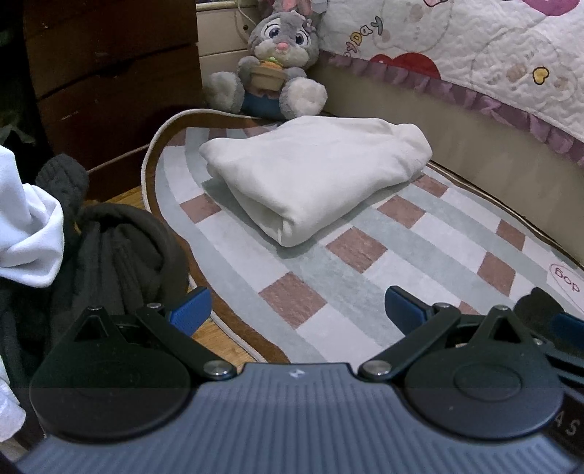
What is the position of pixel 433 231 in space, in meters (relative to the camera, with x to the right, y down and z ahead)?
(0.239, 0.000, 0.418)

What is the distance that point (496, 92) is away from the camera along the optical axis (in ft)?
1.227

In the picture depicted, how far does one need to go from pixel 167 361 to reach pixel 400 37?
2.359 feet

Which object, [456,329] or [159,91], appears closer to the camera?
[456,329]

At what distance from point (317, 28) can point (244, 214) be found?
2.006 ft

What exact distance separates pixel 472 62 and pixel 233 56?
2.078 feet

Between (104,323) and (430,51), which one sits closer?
(104,323)

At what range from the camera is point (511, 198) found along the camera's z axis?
0.452m

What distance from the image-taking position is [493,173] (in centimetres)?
47.1

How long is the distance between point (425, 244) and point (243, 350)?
12.33 inches

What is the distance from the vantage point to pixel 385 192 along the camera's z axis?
0.496 meters

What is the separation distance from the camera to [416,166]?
517mm

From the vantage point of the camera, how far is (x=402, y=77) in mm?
542

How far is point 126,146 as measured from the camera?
49.1cm

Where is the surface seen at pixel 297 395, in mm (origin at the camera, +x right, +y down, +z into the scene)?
(1, 37, 54)

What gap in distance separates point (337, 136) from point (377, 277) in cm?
31.9

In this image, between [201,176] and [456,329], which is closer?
[456,329]

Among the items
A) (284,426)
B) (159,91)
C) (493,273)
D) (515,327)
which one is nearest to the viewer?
(284,426)

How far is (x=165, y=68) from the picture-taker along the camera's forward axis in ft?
1.488

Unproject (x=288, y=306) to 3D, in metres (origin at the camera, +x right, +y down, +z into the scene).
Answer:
(-0.006, 0.094, 0.332)

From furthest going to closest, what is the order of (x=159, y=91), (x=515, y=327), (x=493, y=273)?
1. (x=159, y=91)
2. (x=493, y=273)
3. (x=515, y=327)

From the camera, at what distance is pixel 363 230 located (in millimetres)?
421

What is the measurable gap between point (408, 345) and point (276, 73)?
678 millimetres
